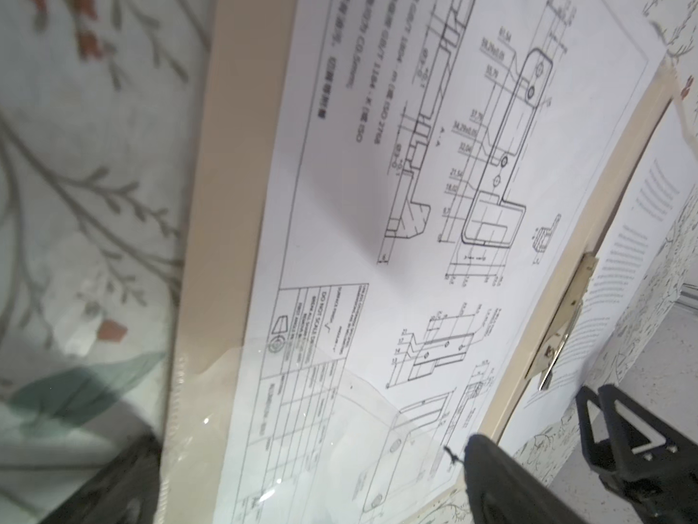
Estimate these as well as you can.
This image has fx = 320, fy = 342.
<question>so is the drawing sheet located at (462,95) left of the tool tip or what
Return a boolean.</question>
<answer>false</answer>
<question>Left of the end effector or right of it, where's the metal clip located at (571,303)?</question>
<answer>right</answer>
<question>Along the line the hand is pointing, how far ahead of the fingertips does the drawing sheet located at (462,95) lie? Roughly is fine.</question>
<answer>2 in</answer>
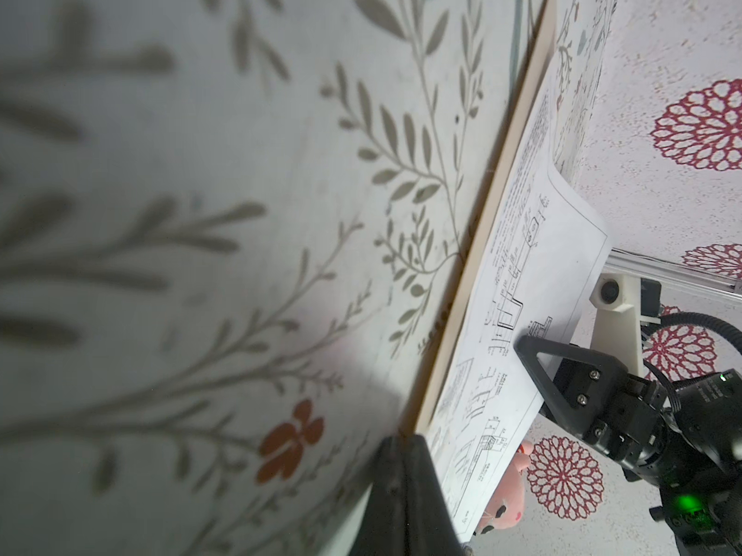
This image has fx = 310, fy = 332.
<question>so is the technical drawing sheet located at (549,242) left of the tool tip or what
Return a boolean.</question>
<answer>false</answer>
<question>Along the line the hand is pointing, how far ahead of the fingertips does the technical drawing sheet located at (549,242) lie? Roughly is fine.</question>
<answer>5 in</answer>
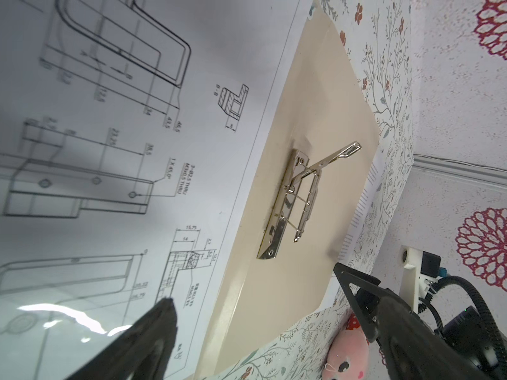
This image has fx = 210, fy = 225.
<question>so is the metal clip located at (291,180) left of the tool tip or what
Return a boolean.</question>
<answer>false</answer>
<question>Along the line the hand is pointing, how far ahead of the fingertips does the metal clip located at (291,180) lie? Roughly is fine.</question>
<answer>5 in</answer>
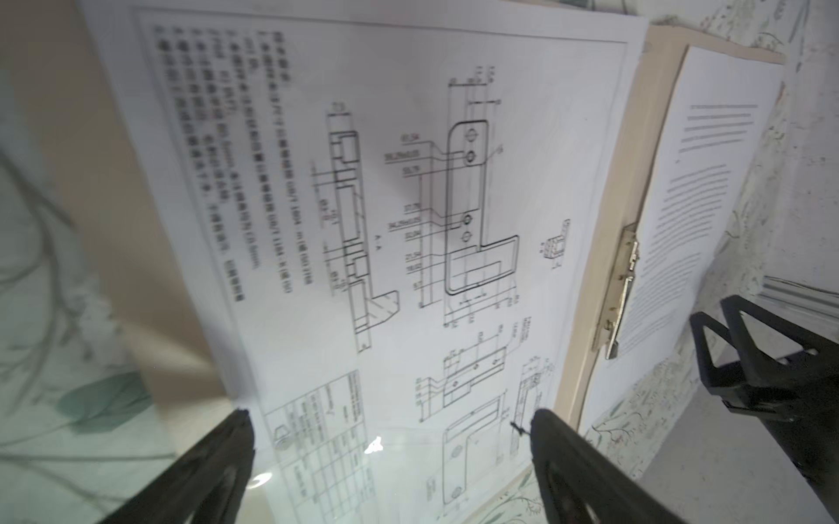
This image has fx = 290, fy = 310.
<question>so is the drawing sheet located at (723,99) left of the tool tip or what
Return a boolean.</question>
<answer>false</answer>
<question>Along the line the hand is pointing, how far ahead of the fingertips does the drawing sheet located at (723,99) lie? Roughly is fine.</question>
<answer>7 in</answer>
